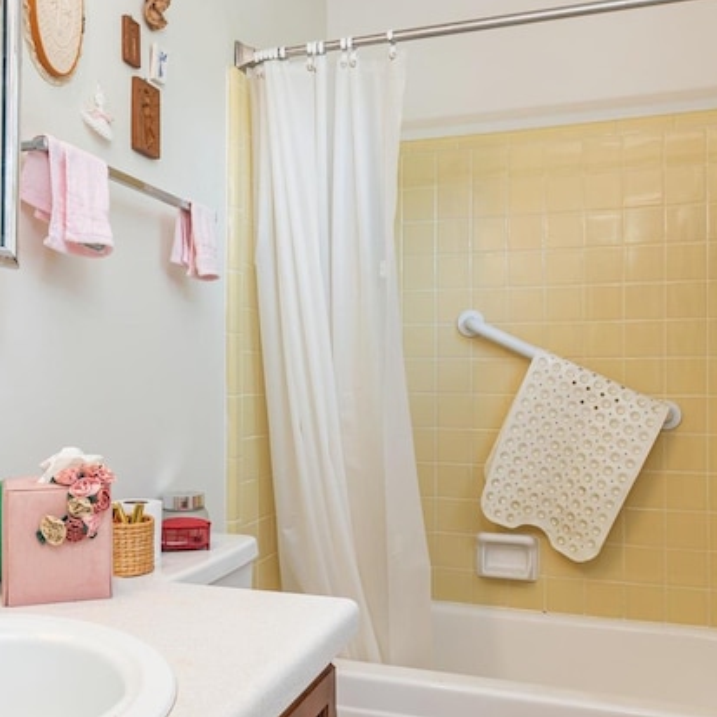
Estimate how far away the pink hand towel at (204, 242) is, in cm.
190.0
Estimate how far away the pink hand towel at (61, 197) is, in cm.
138.7
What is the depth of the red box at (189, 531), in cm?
161.9
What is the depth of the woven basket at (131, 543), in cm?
127.7
